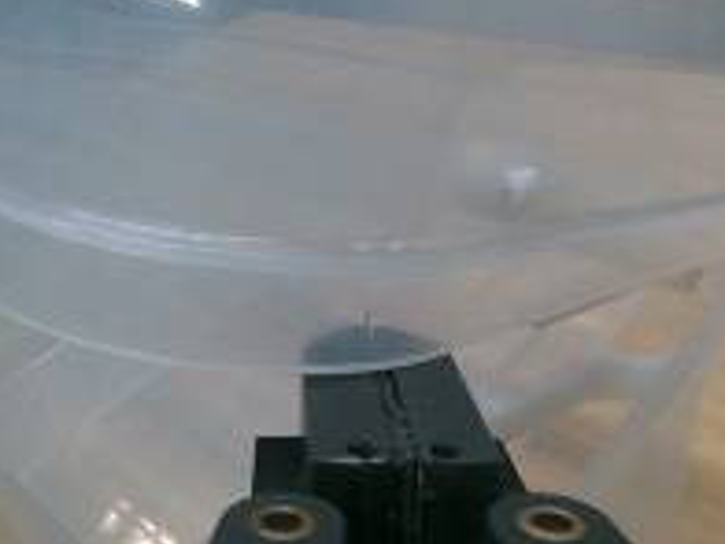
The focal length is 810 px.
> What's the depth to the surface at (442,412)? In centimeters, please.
Approximately 9.1cm.
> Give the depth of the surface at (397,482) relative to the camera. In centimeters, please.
Somewhere near 8.1cm.
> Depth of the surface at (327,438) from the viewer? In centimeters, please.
About 8.4cm from the camera.
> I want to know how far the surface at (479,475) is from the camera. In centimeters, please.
Roughly 8.1cm from the viewpoint.
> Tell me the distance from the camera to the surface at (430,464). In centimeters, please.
Roughly 8.0cm from the viewpoint.
